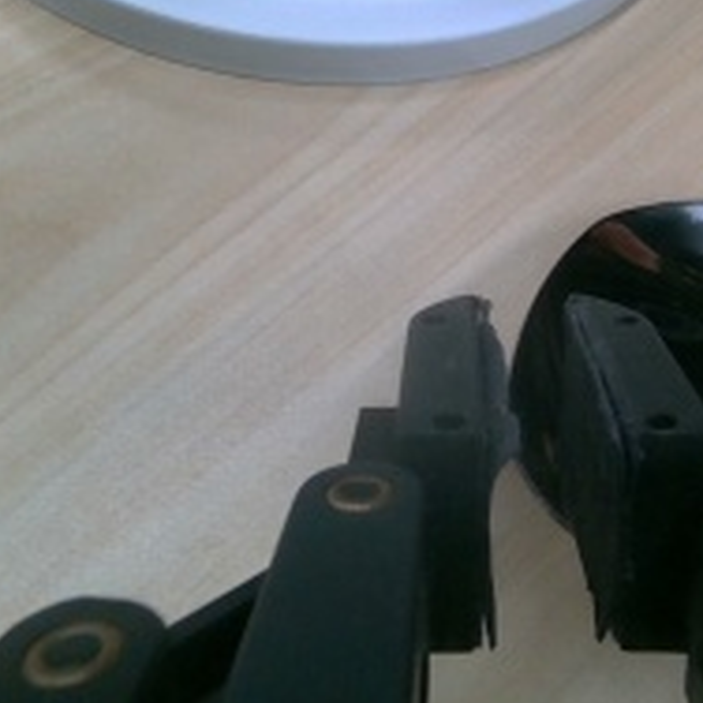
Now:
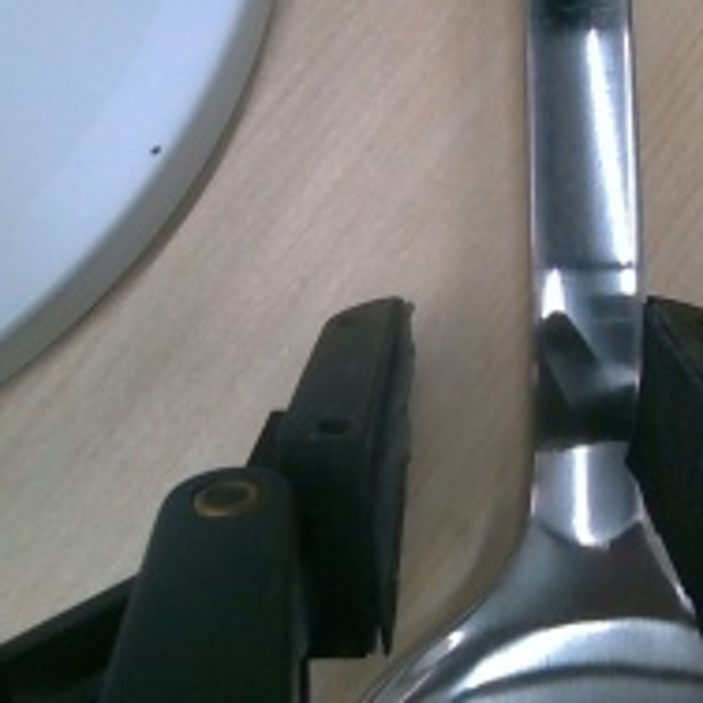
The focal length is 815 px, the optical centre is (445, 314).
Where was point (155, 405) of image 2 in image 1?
[605, 99]
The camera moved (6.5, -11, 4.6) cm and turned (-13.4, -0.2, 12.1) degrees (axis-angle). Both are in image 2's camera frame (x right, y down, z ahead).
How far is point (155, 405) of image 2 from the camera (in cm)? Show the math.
In image 1: (605, 99)
Lens distortion: small
Corrected for the turn = (605, 99) rotated by (13.4, 0.2, -12.1) degrees = (549, -155)
Disparity in y = -155 - 405 = -560 px
Pixels from centre = -155 - 314 = -469 px
Depth = (focal length * move down - pixels from centre * move ahead) / disparity = (815 * (-11) - (-469) * 4.6) / (-560) = (-8965 - (-2157.4)) / (-560) = -6807.6 / (-560) = 12.2 cm
